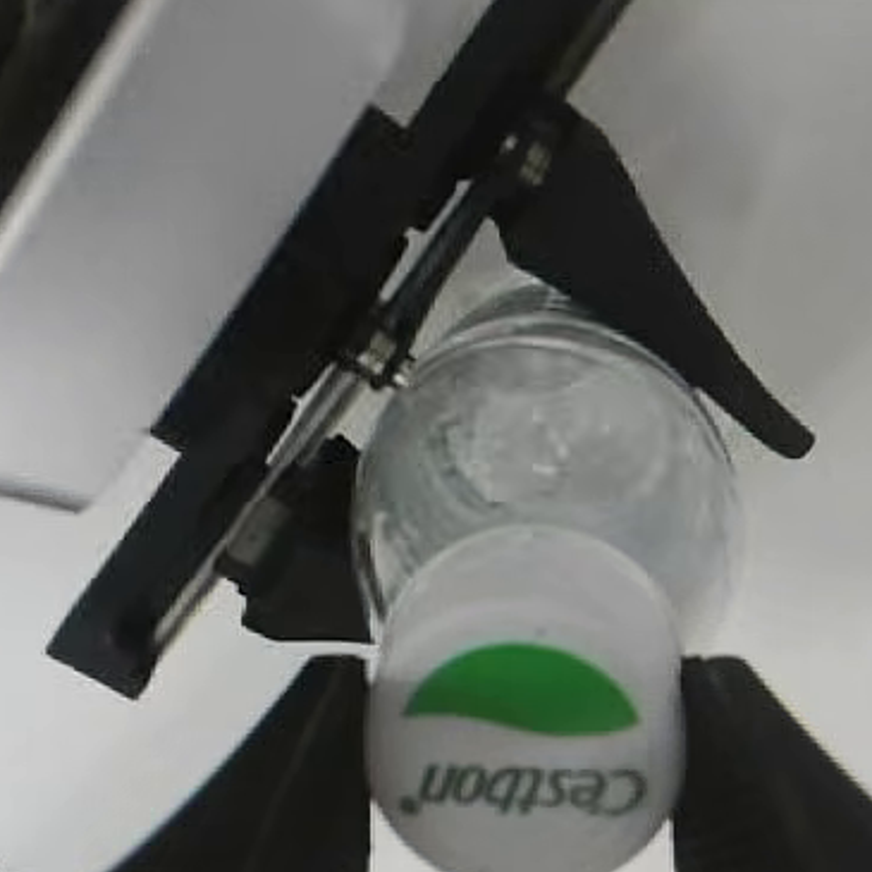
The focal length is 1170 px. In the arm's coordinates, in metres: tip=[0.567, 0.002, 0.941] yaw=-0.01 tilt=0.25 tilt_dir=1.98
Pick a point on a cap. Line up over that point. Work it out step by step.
Cap: pixel (514, 737)
Where the gripper would land: (526, 742)
Gap right in the image ≈ 0.000 m
Gap up in the image ≈ 0.006 m
Image right, in the arm's axes = (cos(yaw), sin(yaw)) = (cos(-0.01), sin(-0.01)) = (1.000, -0.010)
Image up, in the arm's axes = (-sin(yaw), cos(yaw)) = (0.010, 1.000)
Move = gap right × image right + gap up × image up = 0.000 × (1.000, -0.010) + 0.006 × (0.010, 1.000) = (0.000, 0.006) m
Target = tip + move = (0.567, 0.002) + (0.000, 0.006) = (0.567, 0.008) m
Distance to move = √(0.000² + 0.006²) = 0.006 m
Lined up to begin with (within 0.02 m)? 0.006 < 0.02, so yes
